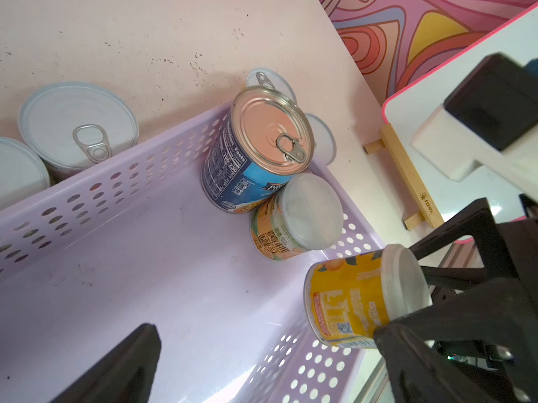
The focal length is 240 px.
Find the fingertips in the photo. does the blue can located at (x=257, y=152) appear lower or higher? The blue can located at (x=257, y=152) is higher in the photo.
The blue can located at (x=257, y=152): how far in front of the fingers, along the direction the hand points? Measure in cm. 13.4 centimetres.
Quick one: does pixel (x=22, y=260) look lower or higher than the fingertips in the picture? Pixel (x=22, y=260) is higher in the picture.
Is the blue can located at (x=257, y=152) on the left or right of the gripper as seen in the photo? Pretty sure it's left.
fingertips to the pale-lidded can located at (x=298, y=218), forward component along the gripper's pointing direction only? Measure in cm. 13.5 centimetres.
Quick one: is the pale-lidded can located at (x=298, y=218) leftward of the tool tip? No
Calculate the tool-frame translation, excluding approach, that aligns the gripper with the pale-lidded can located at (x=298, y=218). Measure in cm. Move the gripper 2.7 centimetres right and 2.8 centimetres down.
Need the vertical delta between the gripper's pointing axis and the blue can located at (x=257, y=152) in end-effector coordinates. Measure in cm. Roughly 3.3 centimetres up.
